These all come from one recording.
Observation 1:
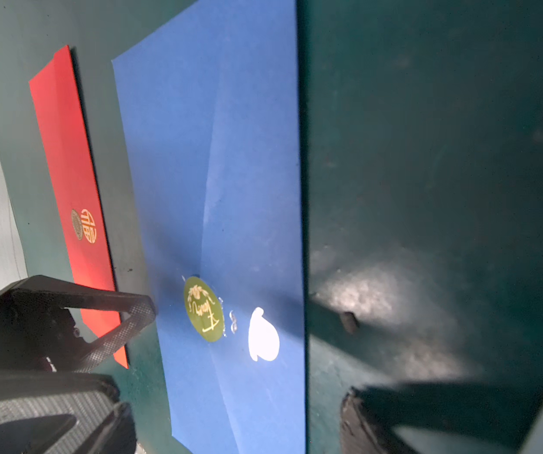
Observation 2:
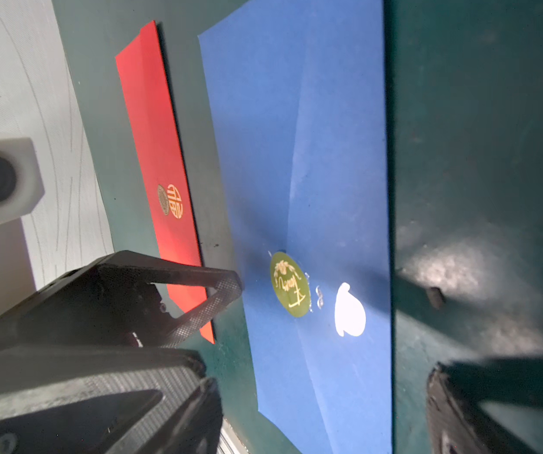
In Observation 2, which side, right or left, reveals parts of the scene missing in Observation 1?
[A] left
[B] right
A
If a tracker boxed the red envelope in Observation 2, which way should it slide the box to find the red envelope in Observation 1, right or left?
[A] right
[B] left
B
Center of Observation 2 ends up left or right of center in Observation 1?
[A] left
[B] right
A
